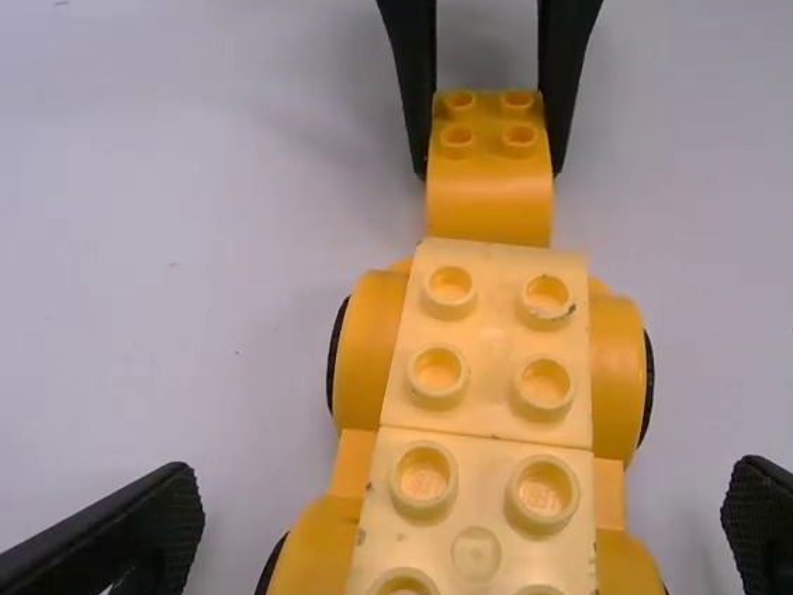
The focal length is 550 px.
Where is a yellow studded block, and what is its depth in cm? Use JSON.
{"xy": [492, 355], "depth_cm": 8.7}
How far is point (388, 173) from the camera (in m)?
0.168
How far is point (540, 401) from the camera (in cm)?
8.0
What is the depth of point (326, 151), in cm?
17.4
